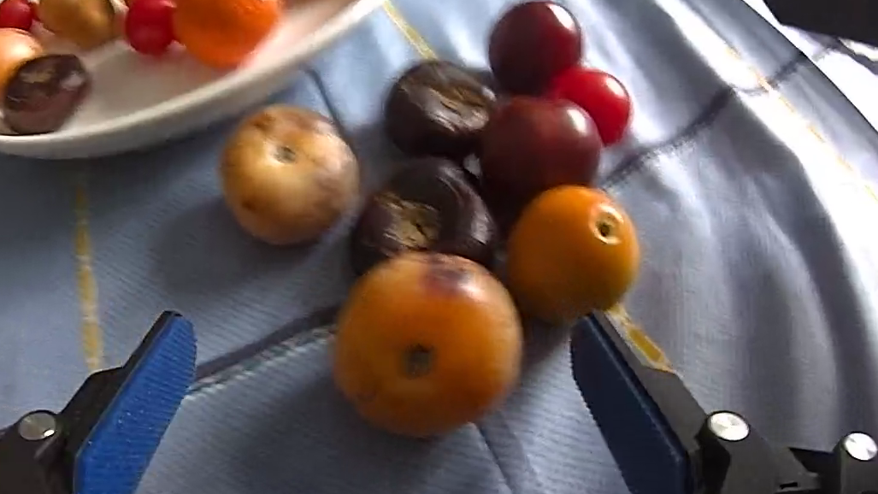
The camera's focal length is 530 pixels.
Tell me which of the white plate and the large orange-brown fruit at (429, 332) is more distant from the lens.
The white plate.
Would you mind estimating how wide the large orange-brown fruit at (429, 332) is? Roughly is fine.
4 centimetres.
what is distance between the large orange-brown fruit at (429, 332) and the white plate at (125, 77)
Roughly is fine.
18 centimetres.
